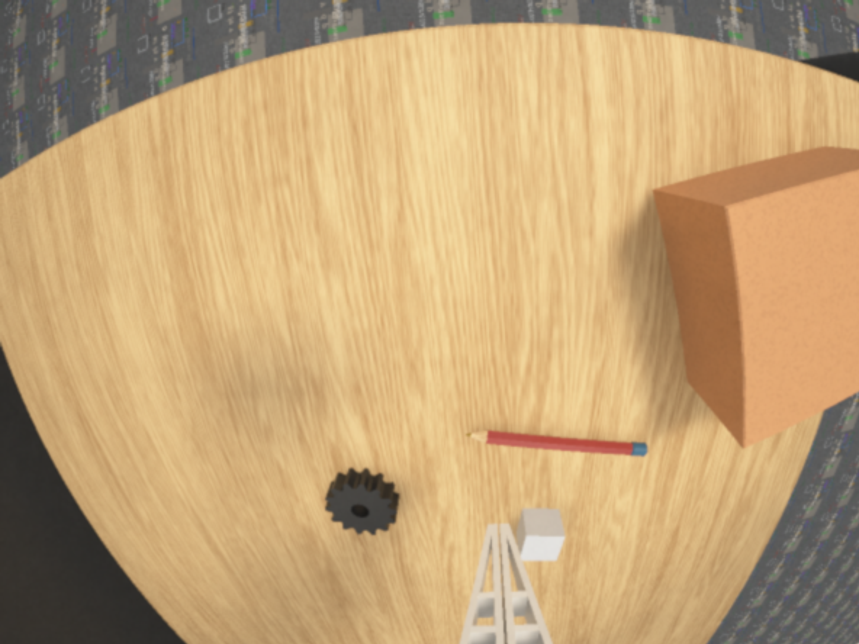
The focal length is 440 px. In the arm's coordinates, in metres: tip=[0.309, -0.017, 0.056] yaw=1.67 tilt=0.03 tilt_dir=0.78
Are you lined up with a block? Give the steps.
Block: pixel (540, 534)
Going straight down, the gripper lands at: (486, 387)
Offset right in the image ≈ 0.031 m
Offset up in the image ≈ -0.086 m
Image right, in the arm's axes = (cos(yaw), sin(yaw)) = (cos(1.67), sin(1.67)) = (-0.099, 0.995)
Image up, in the arm's axes = (-sin(yaw), cos(yaw)) = (-0.995, -0.099)
Move = offset right * image right + offset up * image up = 0.031 * (-0.099, 0.995) + (-0.086) * (-0.995, -0.099) = (0.083, 0.039) m
Target = tip + move = (0.309, -0.017) + (0.083, 0.039) = (0.392, 0.022) m
Length of the move = sqrt(0.083^2 + 0.039^2) = 0.092 m
Lined up (within 0.02 m)? 0.092 >= 0.02, so no
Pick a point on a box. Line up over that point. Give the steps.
Box: pixel (791, 282)
Going straight down, the gripper lands at: (486, 387)
Offset right in the image ≈ 0.110 m
Offset up in the image ≈ 0.074 m
Image right, in the arm's axes = (cos(yaw), sin(yaw)) = (cos(1.67), sin(1.67)) = (-0.099, 0.995)
Image up, in the arm's axes = (-sin(yaw), cos(yaw)) = (-0.995, -0.099)
Move = offset right * image right + offset up * image up = 0.110 * (-0.099, 0.995) + 0.074 * (-0.995, -0.099) = (-0.085, 0.102) m
Target = tip + move = (0.309, -0.017) + (-0.085, 0.102) = (0.224, 0.085) m
Length of the move = sqrt((-0.085)^2 + 0.102^2) = 0.133 m
Lined up already (within 0.02 m)? 0.133 >= 0.02, so no
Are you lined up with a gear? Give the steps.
Gear: pixel (366, 493)
Going straight down, the gripper lands at: (486, 387)
Offset right in the image ≈ -0.066 m
Offset up in the image ≈ -0.060 m
Image right, in the arm's axes = (cos(yaw), sin(yaw)) = (cos(1.67), sin(1.67)) = (-0.099, 0.995)
Image up, in the arm's axes = (-sin(yaw), cos(yaw)) = (-0.995, -0.099)
Move = offset right * image right + offset up * image up = -0.066 * (-0.099, 0.995) + (-0.060) * (-0.995, -0.099) = (0.066, -0.060) m
Target = tip + move = (0.309, -0.017) + (0.066, -0.060) = (0.375, -0.077) m
Length of the move = sqrt(0.066^2 + (-0.060)^2) = 0.089 m
Lined up (within 0.02 m)? 0.089 >= 0.02, so no
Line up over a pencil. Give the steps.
Pencil: pixel (560, 443)
Going straight down, the gripper lands at: (486, 387)
Offset right in the image ≈ 0.039 m
Offset up in the image ≈ -0.031 m
Image right, in the arm's axes = (cos(yaw), sin(yaw)) = (cos(1.67), sin(1.67)) = (-0.099, 0.995)
Image up, in the arm's axes = (-sin(yaw), cos(yaw)) = (-0.995, -0.099)
Move = offset right * image right + offset up * image up = 0.039 * (-0.099, 0.995) + (-0.031) * (-0.995, -0.099) = (0.027, 0.042) m
Target = tip + move = (0.309, -0.017) + (0.027, 0.042) = (0.336, 0.025) m
Length of the move = sqrt(0.027^2 + 0.042^2) = 0.050 m
Lined up already (within 0.02 m)? 0.050 >= 0.02, so no
